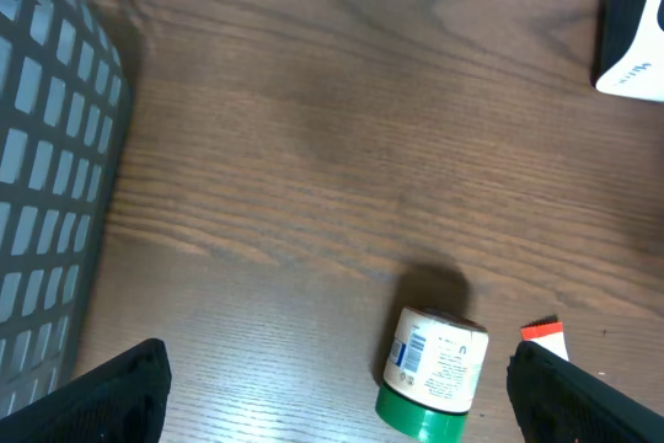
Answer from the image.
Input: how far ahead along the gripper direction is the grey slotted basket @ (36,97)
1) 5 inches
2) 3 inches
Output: 1)
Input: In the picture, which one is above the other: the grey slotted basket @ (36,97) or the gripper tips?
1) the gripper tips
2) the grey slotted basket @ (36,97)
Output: 2)
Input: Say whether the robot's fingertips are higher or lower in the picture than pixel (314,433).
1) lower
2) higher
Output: 2)
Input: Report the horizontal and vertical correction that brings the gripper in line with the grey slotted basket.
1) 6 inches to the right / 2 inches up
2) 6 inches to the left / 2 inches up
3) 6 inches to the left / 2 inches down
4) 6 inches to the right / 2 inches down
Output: 2)
